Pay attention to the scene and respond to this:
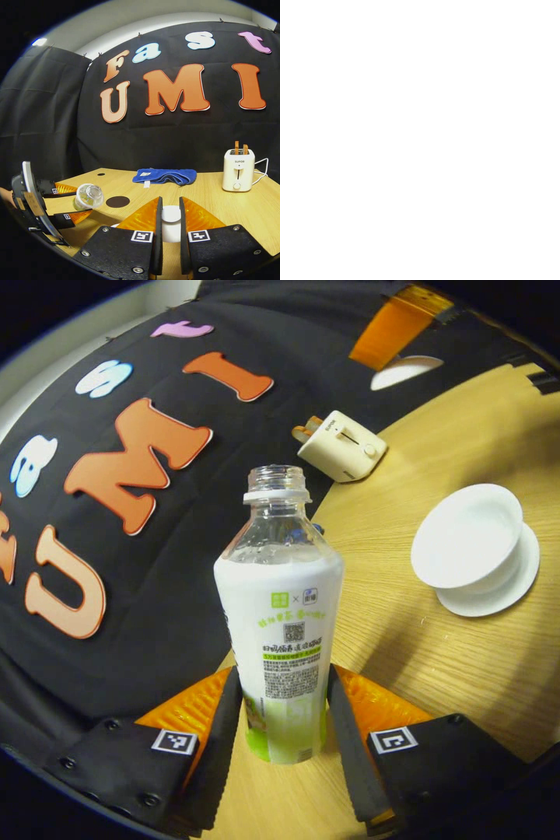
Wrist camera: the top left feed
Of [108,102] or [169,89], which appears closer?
[169,89]

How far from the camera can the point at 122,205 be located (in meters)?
0.379

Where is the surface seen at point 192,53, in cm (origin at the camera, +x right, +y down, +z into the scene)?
(25.3, -55.9, 48.7)

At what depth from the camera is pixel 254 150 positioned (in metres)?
0.385

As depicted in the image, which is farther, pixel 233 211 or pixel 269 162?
pixel 269 162

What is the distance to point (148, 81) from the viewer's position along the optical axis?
0.668 m

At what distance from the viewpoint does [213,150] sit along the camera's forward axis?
516mm

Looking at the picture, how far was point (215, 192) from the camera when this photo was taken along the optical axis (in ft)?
1.138

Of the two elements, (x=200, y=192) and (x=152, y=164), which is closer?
(x=200, y=192)

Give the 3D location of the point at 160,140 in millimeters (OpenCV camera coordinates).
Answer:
(110, 4, 669)

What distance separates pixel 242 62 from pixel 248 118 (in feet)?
1.112

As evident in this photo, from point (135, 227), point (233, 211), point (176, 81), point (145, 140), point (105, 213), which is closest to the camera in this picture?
point (135, 227)

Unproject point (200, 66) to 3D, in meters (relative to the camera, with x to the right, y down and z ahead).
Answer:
(0.280, -0.431, 0.475)

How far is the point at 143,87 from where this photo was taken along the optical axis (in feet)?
2.273

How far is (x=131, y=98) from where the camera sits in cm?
74.3

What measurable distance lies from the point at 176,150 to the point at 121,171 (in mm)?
421

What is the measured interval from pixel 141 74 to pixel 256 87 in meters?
0.662

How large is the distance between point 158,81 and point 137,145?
17.44 inches

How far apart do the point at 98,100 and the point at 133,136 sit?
480 mm

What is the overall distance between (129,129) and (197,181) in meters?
0.510

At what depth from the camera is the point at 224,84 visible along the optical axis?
42.1 cm

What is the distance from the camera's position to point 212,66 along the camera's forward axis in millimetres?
439

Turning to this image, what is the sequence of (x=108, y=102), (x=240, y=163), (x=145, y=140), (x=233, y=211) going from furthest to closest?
(x=108, y=102), (x=145, y=140), (x=240, y=163), (x=233, y=211)
